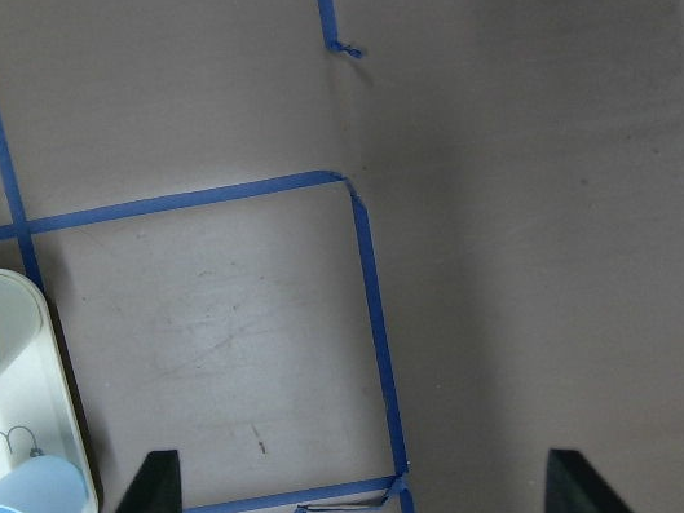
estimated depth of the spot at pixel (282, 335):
44.1 centimeters
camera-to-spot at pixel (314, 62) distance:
40.6 centimeters
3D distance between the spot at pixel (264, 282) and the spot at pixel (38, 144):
18.4 centimeters
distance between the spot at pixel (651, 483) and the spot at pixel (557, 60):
33.0 centimeters
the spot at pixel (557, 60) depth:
41.3 centimeters
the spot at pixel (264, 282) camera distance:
43.3 centimeters
